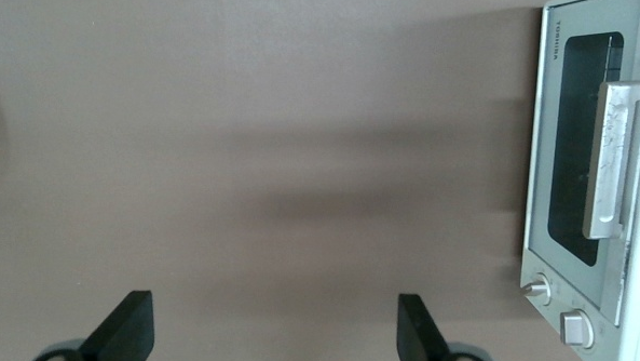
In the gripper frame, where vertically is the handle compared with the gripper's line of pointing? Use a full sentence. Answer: In the gripper's frame, the handle sits relative to its pointing line, up or down, at 2.2 cm up.
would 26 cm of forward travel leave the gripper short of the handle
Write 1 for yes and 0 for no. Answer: 0
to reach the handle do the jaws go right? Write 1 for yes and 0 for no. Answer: 1
